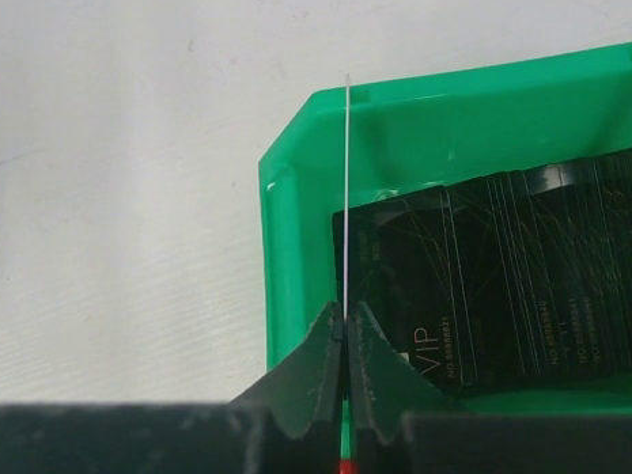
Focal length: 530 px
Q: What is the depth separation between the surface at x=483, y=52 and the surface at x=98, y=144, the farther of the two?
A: About 51 millimeters
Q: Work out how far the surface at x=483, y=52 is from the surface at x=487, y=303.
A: About 127 millimeters
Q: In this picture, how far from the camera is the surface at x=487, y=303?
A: About 209 millimeters
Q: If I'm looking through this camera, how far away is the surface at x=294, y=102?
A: About 278 millimeters
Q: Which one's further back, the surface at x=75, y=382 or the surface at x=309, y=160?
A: The surface at x=75, y=382
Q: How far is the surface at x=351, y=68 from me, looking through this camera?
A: About 274 millimeters
